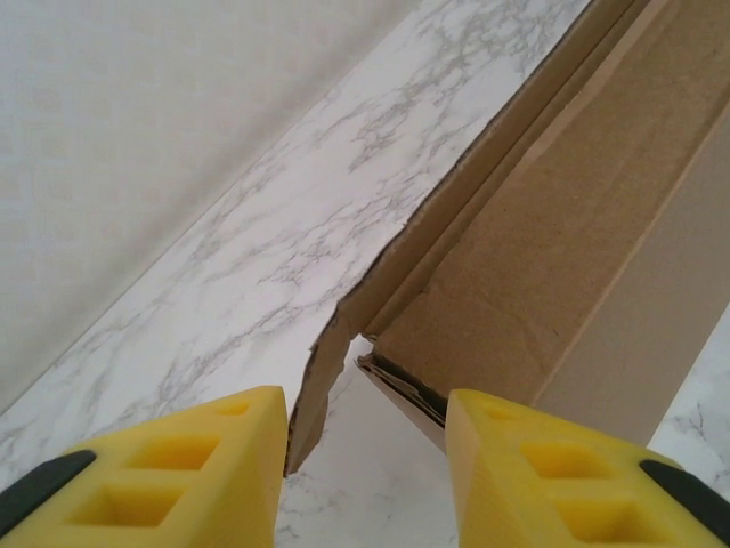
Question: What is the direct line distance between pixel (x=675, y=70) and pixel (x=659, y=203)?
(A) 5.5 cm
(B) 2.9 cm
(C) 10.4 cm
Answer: A

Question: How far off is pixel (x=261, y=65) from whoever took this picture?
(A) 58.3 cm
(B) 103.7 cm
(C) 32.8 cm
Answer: A

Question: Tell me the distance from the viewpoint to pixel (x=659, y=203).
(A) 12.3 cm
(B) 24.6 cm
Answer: A

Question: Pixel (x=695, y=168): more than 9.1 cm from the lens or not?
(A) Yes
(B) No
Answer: A

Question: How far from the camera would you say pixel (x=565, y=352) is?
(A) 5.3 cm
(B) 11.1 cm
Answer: B

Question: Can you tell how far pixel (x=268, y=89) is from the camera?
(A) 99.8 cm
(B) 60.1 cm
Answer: B

